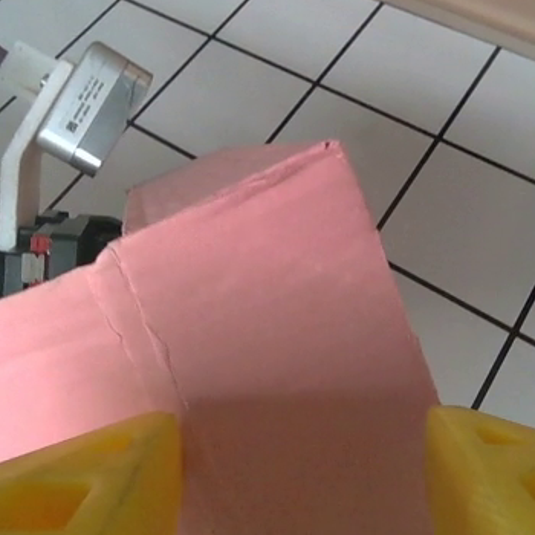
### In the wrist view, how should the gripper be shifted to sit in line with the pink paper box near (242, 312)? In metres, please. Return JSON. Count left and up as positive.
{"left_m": 0.009, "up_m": 0.016}

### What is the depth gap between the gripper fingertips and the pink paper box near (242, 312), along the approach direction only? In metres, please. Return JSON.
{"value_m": 0.011}

